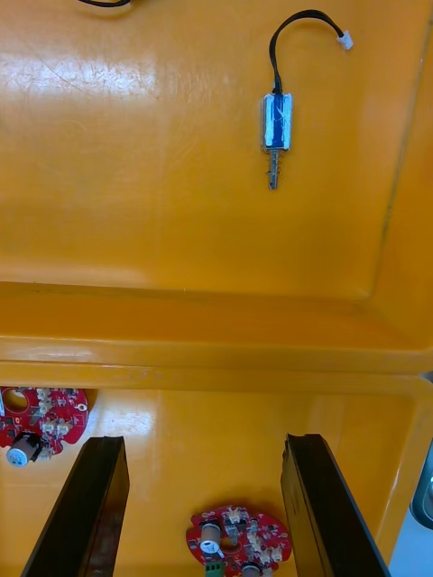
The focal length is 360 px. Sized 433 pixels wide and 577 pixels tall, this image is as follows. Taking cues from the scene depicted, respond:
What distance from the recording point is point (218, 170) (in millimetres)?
221

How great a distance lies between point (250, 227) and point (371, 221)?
0.08 m

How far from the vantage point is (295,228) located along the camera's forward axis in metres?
0.23

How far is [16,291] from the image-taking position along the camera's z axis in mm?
225

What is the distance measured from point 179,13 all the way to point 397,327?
0.22 m

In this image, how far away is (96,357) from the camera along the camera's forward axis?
18.3cm

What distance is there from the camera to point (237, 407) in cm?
27.3

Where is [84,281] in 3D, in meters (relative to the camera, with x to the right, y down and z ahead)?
(-0.083, 0.001, 0.237)

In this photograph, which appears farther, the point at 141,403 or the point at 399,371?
the point at 141,403

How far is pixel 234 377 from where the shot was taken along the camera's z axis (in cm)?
19.2

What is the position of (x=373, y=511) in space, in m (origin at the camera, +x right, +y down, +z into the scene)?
(0.114, 0.160, 0.241)

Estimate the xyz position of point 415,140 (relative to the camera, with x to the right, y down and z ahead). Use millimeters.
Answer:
(128, -86, 215)

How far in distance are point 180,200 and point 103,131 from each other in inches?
2.41

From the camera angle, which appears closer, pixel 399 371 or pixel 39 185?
pixel 399 371

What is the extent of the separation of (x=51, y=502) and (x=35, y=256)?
21.2 cm

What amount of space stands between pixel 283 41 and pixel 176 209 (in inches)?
4.52

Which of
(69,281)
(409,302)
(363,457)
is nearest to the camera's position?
(409,302)

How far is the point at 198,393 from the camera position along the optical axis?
26.8 cm

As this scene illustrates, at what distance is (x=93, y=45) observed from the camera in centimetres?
19.6

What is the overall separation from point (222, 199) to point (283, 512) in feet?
0.91

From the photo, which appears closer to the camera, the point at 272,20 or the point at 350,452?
the point at 272,20

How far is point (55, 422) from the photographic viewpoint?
251 millimetres

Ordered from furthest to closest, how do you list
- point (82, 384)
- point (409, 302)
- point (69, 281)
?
point (69, 281) → point (409, 302) → point (82, 384)
